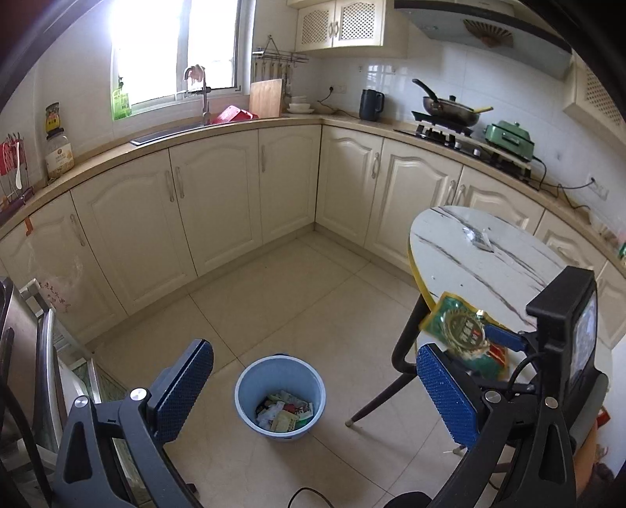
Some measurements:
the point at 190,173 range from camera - 835 mm.
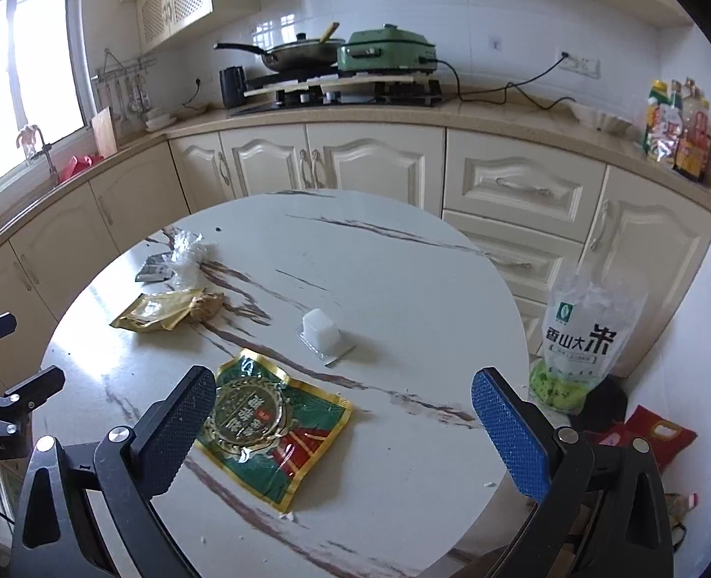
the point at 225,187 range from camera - 1099 mm.
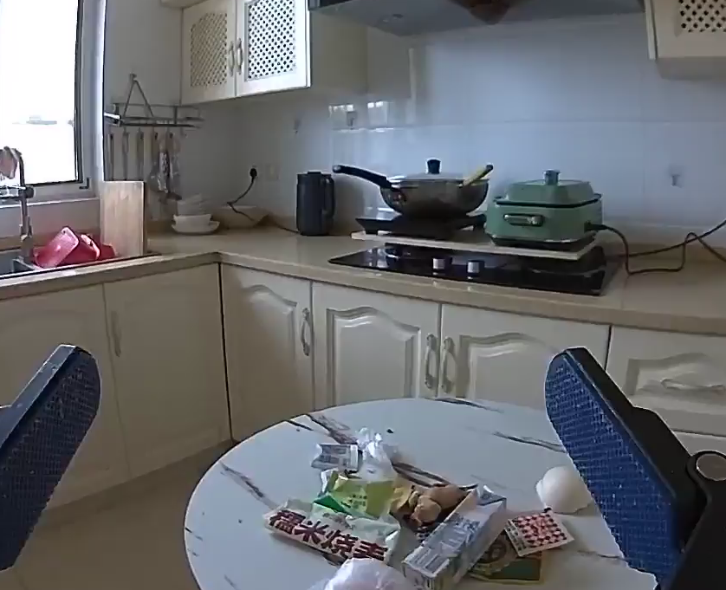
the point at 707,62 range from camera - 1000 mm.
